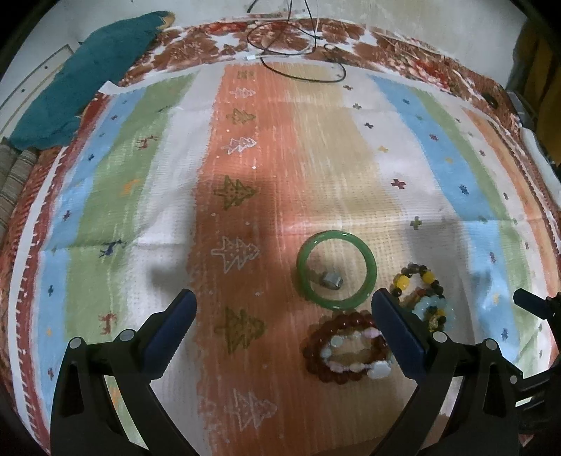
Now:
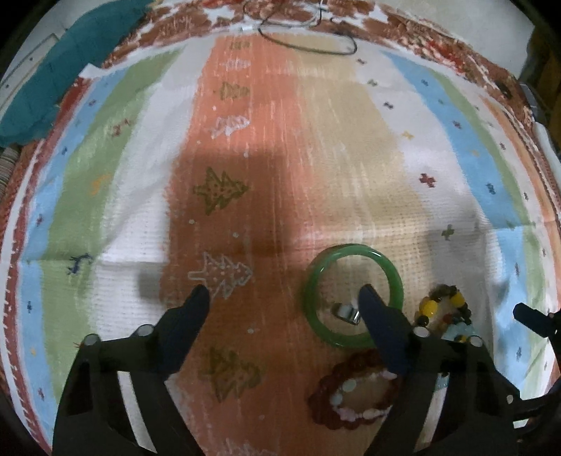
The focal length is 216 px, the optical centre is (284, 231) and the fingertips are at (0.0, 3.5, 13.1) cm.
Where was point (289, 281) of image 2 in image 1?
[286, 256]
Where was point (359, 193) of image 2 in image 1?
[339, 195]
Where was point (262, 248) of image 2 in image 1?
[267, 232]
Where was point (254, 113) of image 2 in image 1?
[260, 135]
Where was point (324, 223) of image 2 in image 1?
[312, 215]
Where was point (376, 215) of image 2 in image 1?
[352, 209]
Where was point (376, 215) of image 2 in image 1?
[352, 210]
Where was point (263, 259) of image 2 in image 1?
[268, 240]
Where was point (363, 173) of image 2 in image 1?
[343, 180]
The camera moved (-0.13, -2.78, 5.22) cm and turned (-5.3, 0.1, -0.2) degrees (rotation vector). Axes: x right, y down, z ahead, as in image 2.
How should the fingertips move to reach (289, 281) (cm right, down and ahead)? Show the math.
Match in image 1: (286, 256)
Lens distortion: small
Without the rotation = (286, 256) rotated by (5.3, -0.1, 0.2) degrees = (286, 236)
Parallax in y = 236 - 281 = -45 px
Pixels from centre = 236 - 231 = 5 px
Depth = (focal length * move down - pixels from centre * move ahead) / parallax = (216 * (-2.78) - 5 * 5.22) / (-45) = (-600.48 - 26.1) / (-45) = -626.58 / (-45) = 13.9 cm
Right of the camera = (x - centre x) * depth / focal length = (289 - 284) * 13.9 / 216 = 0.3 cm
Down from the camera = (y - centre y) * depth / focal length = (281 - 231) * 13.9 / 216 = 3.2 cm
Offset = (right, down, depth) - fingertips = (0.3, 3.2, 13.9) - (0.0, 3.5, 13.1) = (0.3, -0.3, 0.8) cm
Between the fingers? maybe
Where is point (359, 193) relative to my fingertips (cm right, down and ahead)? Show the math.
Match in image 1: (339, 195)
Lens distortion: small
Without the rotation = (339, 195) rotated by (5.3, -0.1, 0.2) degrees = (340, 174)
Parallax in x = 340 - 359 = -19 px
Pixels from centre = 340 - 284 = 56 px
Depth = (focal length * move right - pixels from centre * move ahead) / parallax = (216 * (-0.13) - 56 * 5.22) / (-19) = (-28.08 - 292.32) / (-19) = -320.4 / (-19) = 16.9 cm
Right of the camera ≈ 6.2 cm
Down from the camera ≈ -3.1 cm
Offset = (right, down, depth) - fingertips = (6.2, -3.1, 16.9) - (0.0, 3.5, 13.1) = (6.2, -6.6, 3.8) cm
Between the fingers? no
